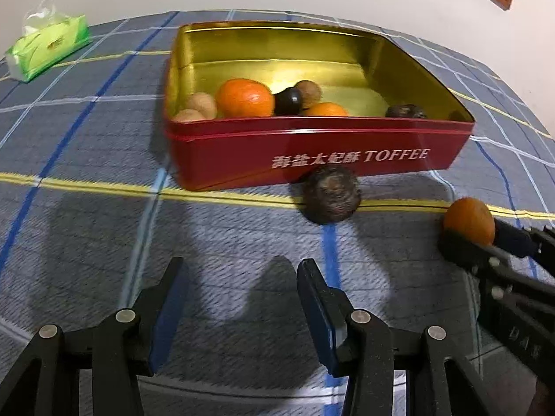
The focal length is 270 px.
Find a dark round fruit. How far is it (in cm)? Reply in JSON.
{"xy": [333, 195], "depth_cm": 14.2}
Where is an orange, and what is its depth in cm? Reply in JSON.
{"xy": [469, 220], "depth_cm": 12.2}
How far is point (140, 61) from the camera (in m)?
0.286
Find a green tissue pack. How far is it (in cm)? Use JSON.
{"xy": [47, 46], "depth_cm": 27.8}
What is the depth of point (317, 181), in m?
0.149
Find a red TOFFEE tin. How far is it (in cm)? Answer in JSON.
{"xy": [328, 160], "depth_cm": 15.9}
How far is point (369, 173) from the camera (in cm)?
17.4
